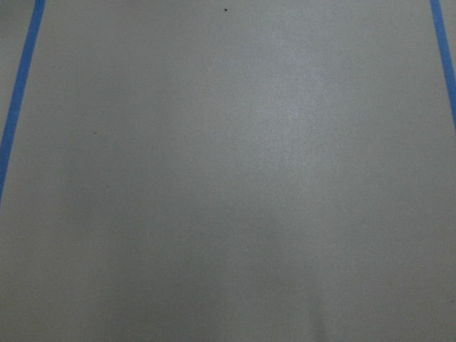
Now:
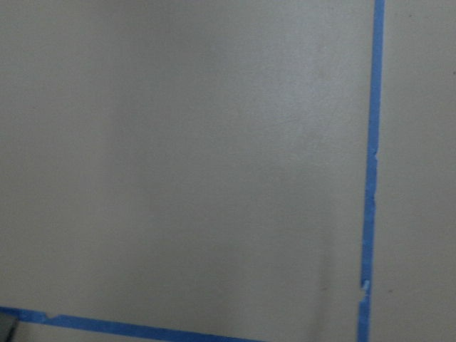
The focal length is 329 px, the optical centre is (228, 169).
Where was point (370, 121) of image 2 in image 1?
out of view
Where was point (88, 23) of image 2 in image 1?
[149, 43]
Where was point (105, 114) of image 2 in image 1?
[181, 135]
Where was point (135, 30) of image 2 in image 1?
[200, 47]
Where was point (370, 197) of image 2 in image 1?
out of view
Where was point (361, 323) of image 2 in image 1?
out of view
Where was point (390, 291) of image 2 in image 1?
out of view
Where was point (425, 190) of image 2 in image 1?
out of view
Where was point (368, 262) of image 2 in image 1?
out of view
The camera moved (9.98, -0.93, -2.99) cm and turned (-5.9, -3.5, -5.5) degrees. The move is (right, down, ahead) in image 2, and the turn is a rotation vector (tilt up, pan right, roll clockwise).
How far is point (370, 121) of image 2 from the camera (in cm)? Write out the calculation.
Match in image 1: out of view, so can't triangulate
Depth ≈ 31.2 cm
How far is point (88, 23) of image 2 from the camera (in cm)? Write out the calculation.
Match in image 1: (149, 43)
Lens distortion: small
With the camera's turn undone = (149, 43) rotated by (5.9, 3.5, 5.5) degrees = (181, -2)
Parallax in x = 181 − 88 = 93 px
Pixels from centre = 181 − 228 = -47 px
Depth = (focal length × move right − pixels from centre × move ahead) / parallax = (329 × 9.98 − (-47) × (-2.99)) / 93 = (3283.42 − 140.53) / 93 = 3142.89 / 93 = 33.8 cm
